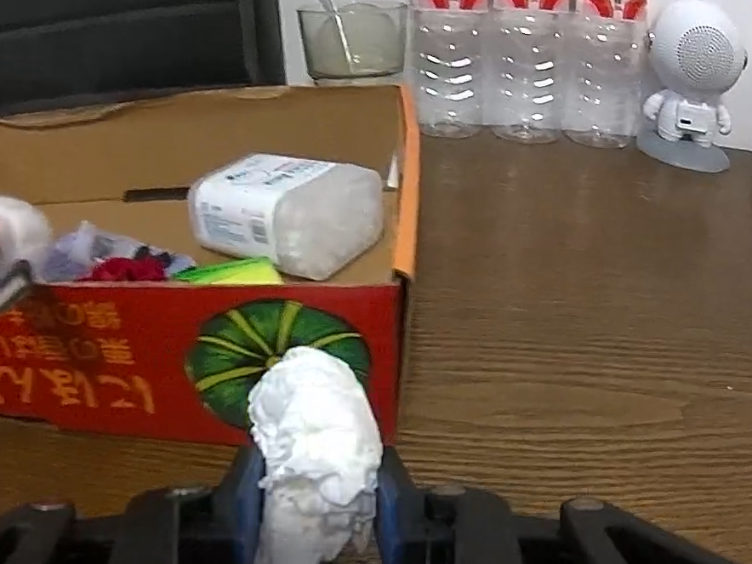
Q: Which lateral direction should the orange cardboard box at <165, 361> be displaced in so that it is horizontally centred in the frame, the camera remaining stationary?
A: right
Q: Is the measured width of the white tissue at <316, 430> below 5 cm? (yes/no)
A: yes
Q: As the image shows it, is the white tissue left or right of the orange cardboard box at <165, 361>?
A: right
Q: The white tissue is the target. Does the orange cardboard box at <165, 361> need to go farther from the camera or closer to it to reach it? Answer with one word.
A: closer
